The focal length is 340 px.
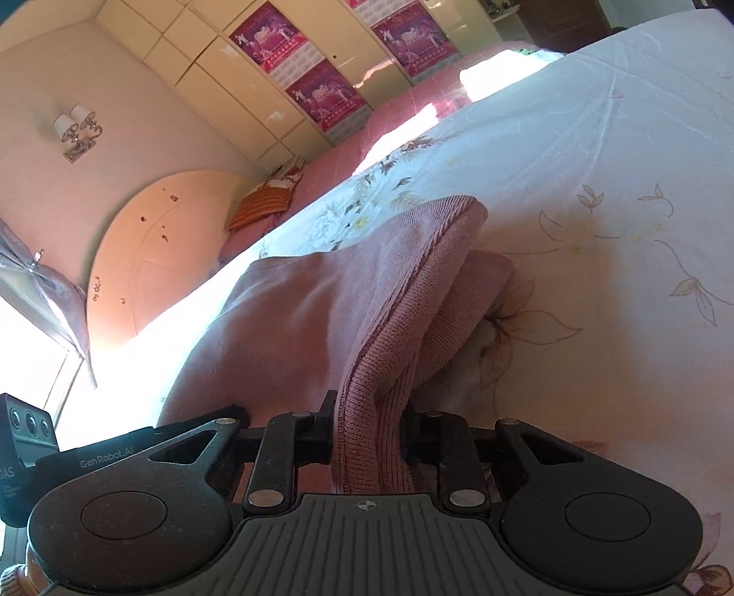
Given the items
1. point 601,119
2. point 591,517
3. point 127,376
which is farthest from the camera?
point 127,376

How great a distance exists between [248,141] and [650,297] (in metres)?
2.759

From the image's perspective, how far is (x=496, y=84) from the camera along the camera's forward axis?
2.979ft

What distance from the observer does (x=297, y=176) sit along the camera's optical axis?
1.963 metres

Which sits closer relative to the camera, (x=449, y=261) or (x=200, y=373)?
(x=449, y=261)

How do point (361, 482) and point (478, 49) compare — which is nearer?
point (361, 482)

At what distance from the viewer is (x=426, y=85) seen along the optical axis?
1467mm

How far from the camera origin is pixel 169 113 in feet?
5.835

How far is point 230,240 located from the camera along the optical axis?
1816 millimetres

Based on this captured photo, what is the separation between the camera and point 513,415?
150 millimetres

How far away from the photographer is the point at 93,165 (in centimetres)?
125.9

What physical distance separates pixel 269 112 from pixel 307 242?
7.543 ft

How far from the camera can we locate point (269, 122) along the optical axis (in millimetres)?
2180

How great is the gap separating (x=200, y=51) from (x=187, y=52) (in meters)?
0.113

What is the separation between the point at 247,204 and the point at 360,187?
165.9cm

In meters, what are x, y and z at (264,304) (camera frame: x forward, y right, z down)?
(0.198, -0.061, -0.008)

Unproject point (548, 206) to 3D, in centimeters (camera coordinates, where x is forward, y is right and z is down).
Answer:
(20.2, 12.3, -7.6)

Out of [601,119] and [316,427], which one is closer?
[316,427]

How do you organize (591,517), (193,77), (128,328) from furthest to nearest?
(193,77)
(128,328)
(591,517)

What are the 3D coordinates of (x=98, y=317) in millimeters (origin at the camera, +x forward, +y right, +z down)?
(1108, -1125, -2)

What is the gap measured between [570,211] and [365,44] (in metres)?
2.339

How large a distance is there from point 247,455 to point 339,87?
8.246 feet

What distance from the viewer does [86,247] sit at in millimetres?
1174
